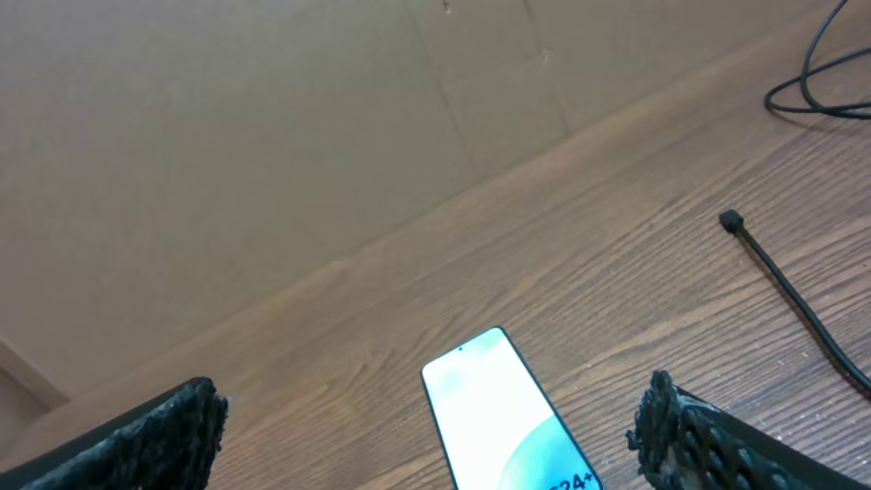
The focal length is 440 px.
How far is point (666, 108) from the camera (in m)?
0.577
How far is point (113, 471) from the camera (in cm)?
6.6
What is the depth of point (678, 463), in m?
0.085
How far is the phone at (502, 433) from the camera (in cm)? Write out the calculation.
True span ≈ 7.4 cm
Edges: (450, 466), (550, 404)
Span in the image = √((550 − 450)² + (466 − 404)²) = 118 px
Depth = focal length × true span ÷ span in the image = 440 × 7.4 ÷ 118 = 27.6 cm
